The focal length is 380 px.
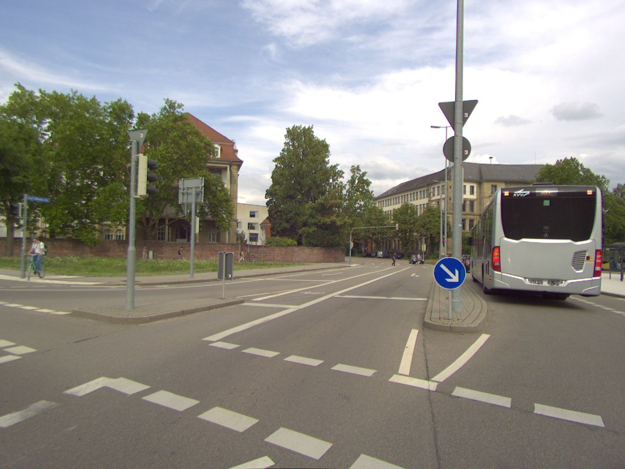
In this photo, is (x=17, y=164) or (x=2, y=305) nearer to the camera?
(x=2, y=305)

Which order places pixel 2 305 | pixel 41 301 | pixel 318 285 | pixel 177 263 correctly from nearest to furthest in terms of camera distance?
pixel 2 305, pixel 41 301, pixel 318 285, pixel 177 263

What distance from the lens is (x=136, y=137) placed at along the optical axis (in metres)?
8.15

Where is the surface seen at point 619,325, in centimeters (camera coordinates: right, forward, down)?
(598, 781, 171)

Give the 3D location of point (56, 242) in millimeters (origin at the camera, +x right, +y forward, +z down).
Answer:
(-30297, 44037, 890)

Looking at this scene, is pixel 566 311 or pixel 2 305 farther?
pixel 566 311

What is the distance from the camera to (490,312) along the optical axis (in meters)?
8.62

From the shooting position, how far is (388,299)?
1071cm

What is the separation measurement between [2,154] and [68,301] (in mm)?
23631

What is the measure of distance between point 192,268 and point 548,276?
18.9 metres

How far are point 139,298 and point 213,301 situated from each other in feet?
7.96

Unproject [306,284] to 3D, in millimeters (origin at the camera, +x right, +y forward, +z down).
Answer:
(-278, 15681, 1964)

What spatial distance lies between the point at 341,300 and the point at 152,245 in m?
41.2

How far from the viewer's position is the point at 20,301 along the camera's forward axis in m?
8.66

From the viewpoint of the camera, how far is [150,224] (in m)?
58.6

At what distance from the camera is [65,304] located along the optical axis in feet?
28.3

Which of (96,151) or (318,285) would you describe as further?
(96,151)

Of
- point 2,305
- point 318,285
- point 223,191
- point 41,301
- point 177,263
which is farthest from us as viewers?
point 223,191

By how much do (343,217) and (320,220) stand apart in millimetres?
3587

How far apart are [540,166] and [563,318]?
85.1 m

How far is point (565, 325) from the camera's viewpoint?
7438mm

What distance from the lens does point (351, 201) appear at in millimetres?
61912

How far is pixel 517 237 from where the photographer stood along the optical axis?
10611 mm
